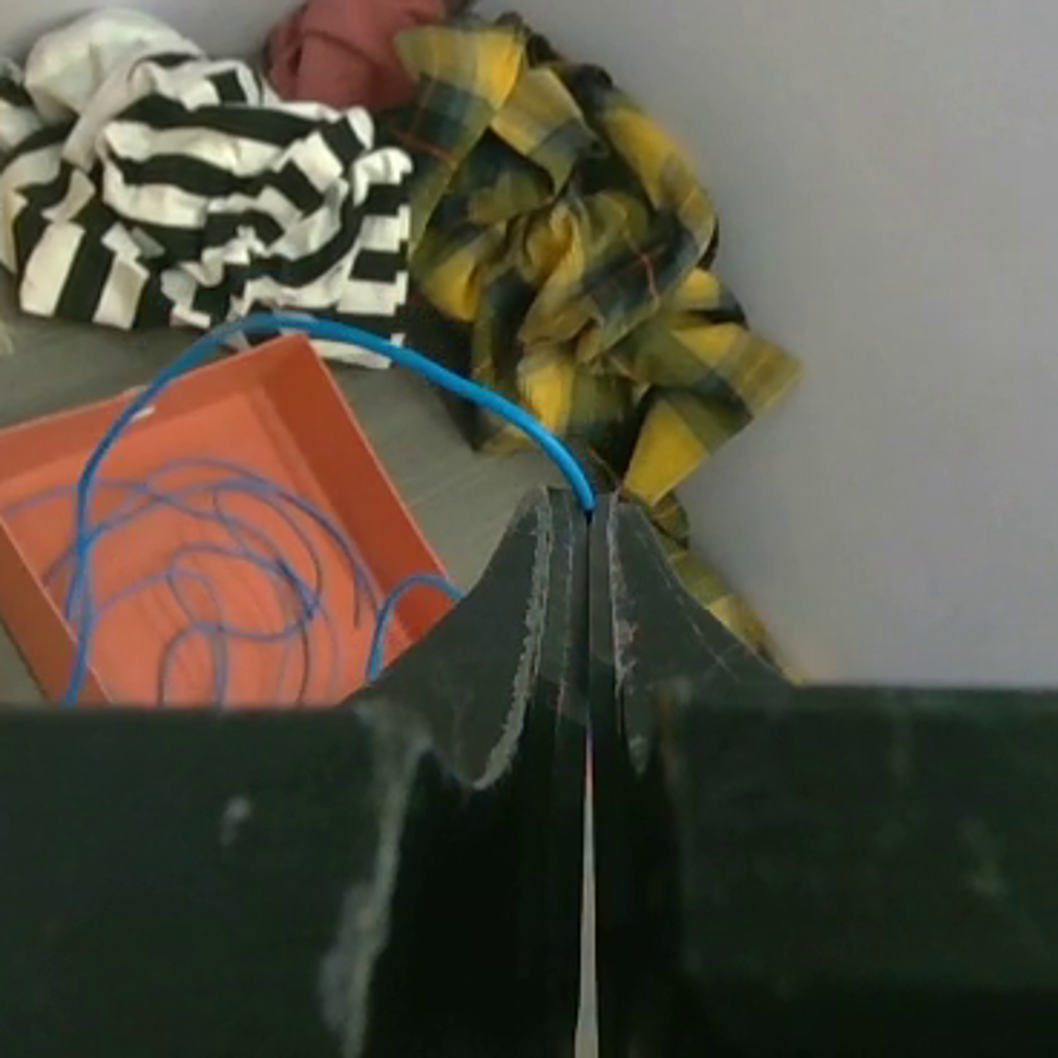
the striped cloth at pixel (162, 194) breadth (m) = 0.208
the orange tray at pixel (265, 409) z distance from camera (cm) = 63.5
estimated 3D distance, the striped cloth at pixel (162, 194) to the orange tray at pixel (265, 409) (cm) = 13.3
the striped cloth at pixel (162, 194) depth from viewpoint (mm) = 570
